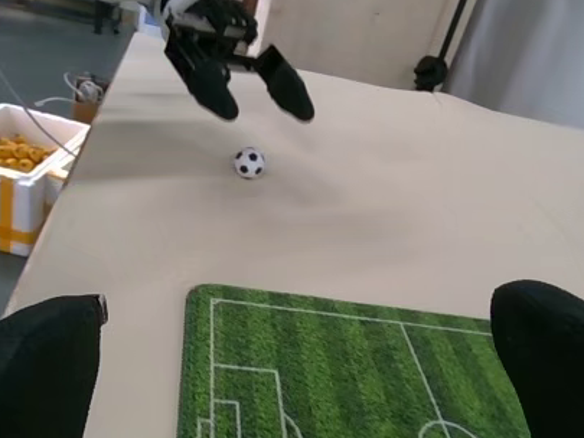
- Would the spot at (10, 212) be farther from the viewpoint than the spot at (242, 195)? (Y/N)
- Y.
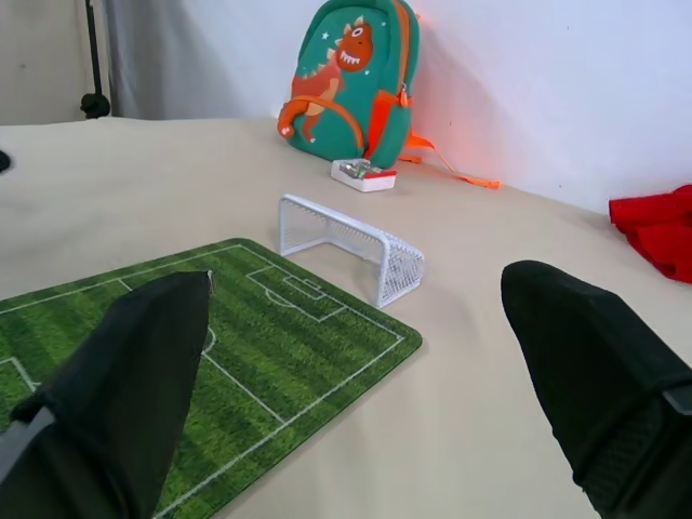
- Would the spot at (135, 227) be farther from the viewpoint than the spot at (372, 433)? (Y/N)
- Y.
